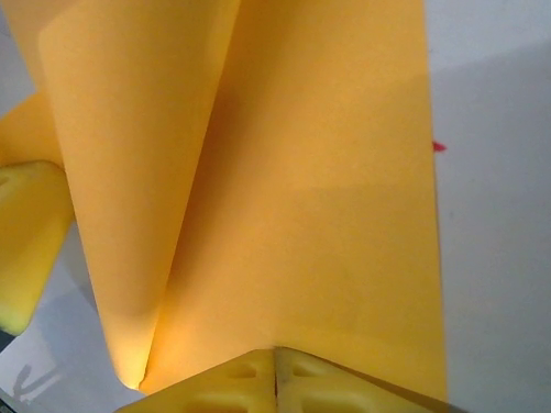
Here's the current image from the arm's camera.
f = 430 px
How far does the spot at pixel x=277, y=394 lie from the point of view of this shot?
[A] 0.040 m [B] 0.070 m

B

What depth does the camera see the spot at pixel x=46, y=136 at?
[A] 0.051 m [B] 0.097 m

B

Of the spot at pixel x=351, y=264 and the spot at pixel x=98, y=286, which one is farther from the camera?
[A] the spot at pixel x=98, y=286 [B] the spot at pixel x=351, y=264

A

